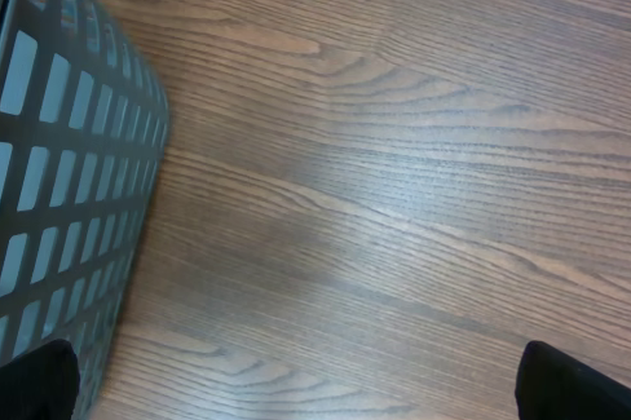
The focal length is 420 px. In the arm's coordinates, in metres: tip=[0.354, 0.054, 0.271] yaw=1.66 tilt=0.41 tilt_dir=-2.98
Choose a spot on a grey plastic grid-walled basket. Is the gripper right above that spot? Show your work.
Grey plastic grid-walled basket: pixel (39, 212)
Spot straight below the gripper: (298, 240)
Gap right in the image ~ -0.108 m
Gap up in the image ~ 0.031 m
Image right, in the arm's axes = (cos(yaw), sin(yaw)) = (cos(1.66), sin(1.66)) = (-0.089, 0.996)
Image up, in the arm's axes = (-sin(yaw), cos(yaw)) = (-0.996, -0.089)
Move = gap right * image right + gap up * image up = -0.108 * (-0.089, 0.996) + 0.031 * (-0.996, -0.089) = (-0.021, -0.110) m
Goal = tip + move = (0.354, 0.054) + (-0.021, -0.110) = (0.333, -0.056) m
Distance to move = sqrt((-0.021)**2 + (-0.110)**2) = 0.112 m
Lined up (within 0.02 m)? 0.112 >= 0.02, so no
